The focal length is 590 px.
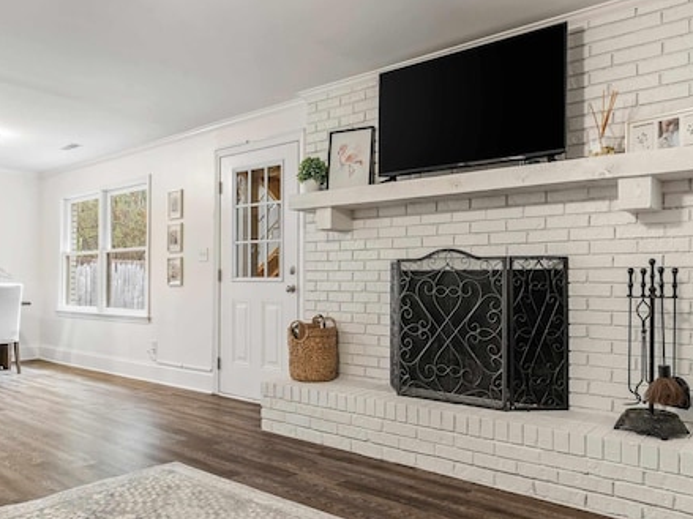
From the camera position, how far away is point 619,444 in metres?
2.56

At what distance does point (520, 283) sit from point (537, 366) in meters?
0.45

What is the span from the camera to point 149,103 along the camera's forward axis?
4613 millimetres

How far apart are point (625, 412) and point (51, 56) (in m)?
3.81

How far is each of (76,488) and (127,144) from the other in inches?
162

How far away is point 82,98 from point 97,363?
127 inches

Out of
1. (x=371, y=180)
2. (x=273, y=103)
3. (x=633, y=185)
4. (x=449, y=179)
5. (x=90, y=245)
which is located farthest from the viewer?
(x=90, y=245)

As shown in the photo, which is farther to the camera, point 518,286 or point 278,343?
point 278,343

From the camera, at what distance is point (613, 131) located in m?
3.06

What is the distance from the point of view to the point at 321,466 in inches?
124

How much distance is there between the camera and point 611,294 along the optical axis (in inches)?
119

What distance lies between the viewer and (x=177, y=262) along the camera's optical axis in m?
5.60

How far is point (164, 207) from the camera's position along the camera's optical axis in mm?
5808

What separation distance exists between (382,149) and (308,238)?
0.96m

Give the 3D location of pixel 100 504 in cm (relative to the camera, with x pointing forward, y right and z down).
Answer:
(250, -108, 108)

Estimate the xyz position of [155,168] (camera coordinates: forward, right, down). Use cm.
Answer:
(595, -196, -93)

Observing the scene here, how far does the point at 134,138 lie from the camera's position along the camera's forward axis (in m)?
5.71

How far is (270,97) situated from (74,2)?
176cm

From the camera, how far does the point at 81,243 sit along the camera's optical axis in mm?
6976

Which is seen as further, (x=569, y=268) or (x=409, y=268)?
(x=409, y=268)

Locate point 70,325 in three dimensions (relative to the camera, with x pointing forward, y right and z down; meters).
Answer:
(6.88, -3.32, 0.80)

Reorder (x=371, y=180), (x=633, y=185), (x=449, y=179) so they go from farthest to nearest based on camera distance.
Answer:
(x=371, y=180), (x=449, y=179), (x=633, y=185)

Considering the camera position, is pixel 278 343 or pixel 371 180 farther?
pixel 278 343
